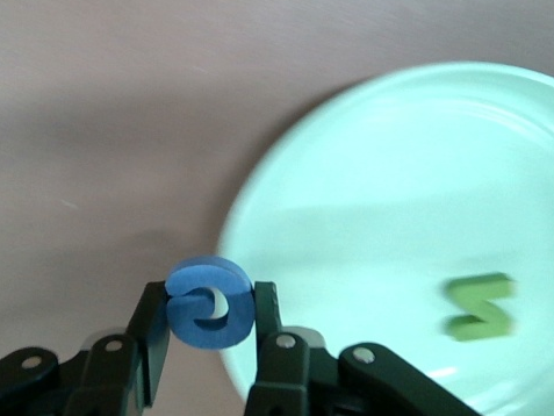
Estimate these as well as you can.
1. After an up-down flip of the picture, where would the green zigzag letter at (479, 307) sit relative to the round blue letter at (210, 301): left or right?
Right
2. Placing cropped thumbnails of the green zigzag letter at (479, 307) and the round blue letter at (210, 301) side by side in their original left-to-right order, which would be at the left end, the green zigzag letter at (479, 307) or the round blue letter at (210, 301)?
The round blue letter
